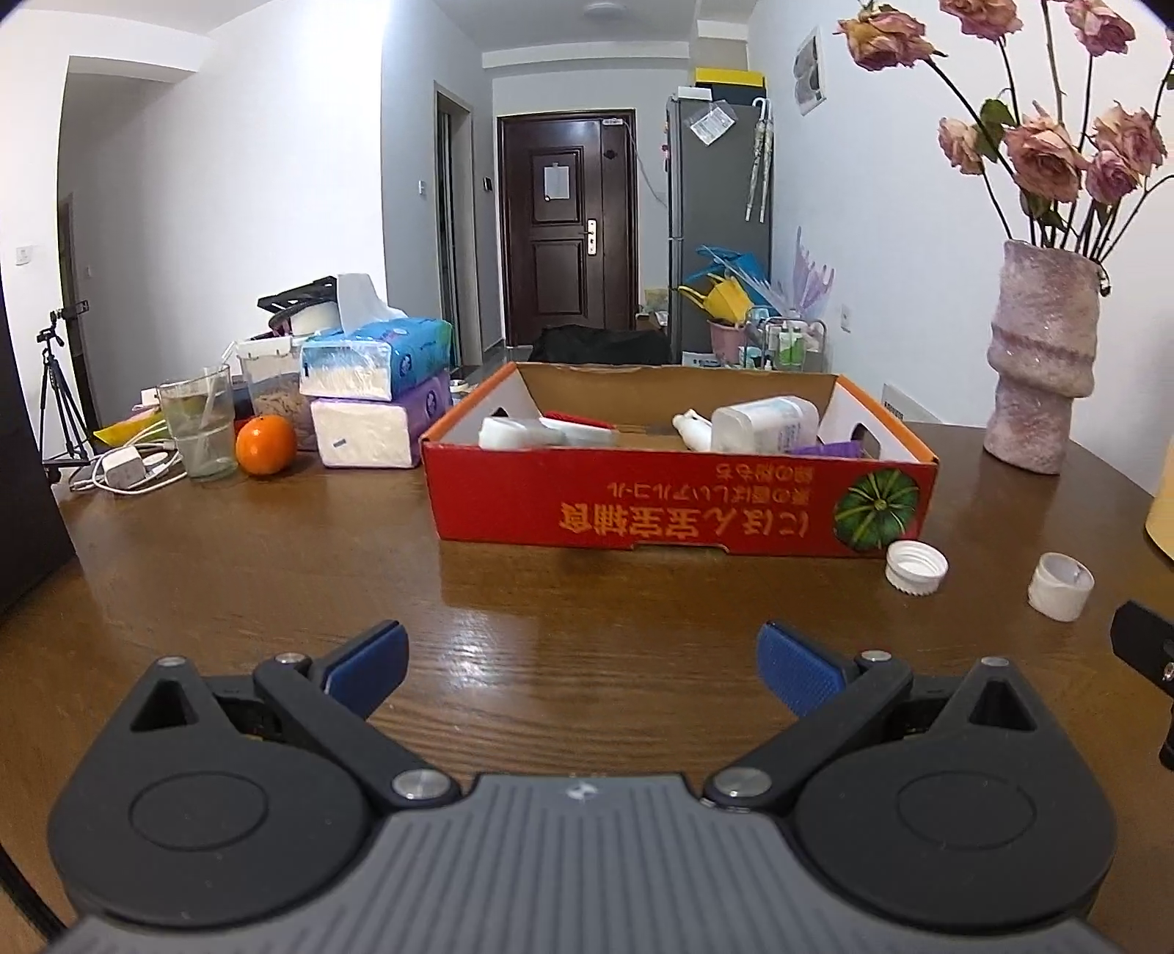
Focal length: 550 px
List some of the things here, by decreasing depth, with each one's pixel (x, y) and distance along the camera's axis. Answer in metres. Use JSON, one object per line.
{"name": "gray refrigerator", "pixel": [709, 185], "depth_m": 2.590}
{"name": "clear plastic container", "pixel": [271, 369], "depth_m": 0.491}
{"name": "purple white tissue pack", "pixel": [351, 434], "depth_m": 0.466}
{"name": "orange fruit", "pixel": [266, 445], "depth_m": 0.458}
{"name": "clear drinking glass", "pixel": [199, 412], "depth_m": 0.451}
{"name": "white power adapter", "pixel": [124, 468], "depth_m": 0.448}
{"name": "blue tissue pack", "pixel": [384, 360], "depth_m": 0.439}
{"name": "white plastic bottle", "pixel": [779, 425], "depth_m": 0.397}
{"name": "red cardboard box", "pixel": [649, 489], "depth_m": 0.324}
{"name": "white plastic cap", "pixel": [913, 568], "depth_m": 0.289}
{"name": "white plastic cap", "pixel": [495, 434], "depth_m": 0.277}

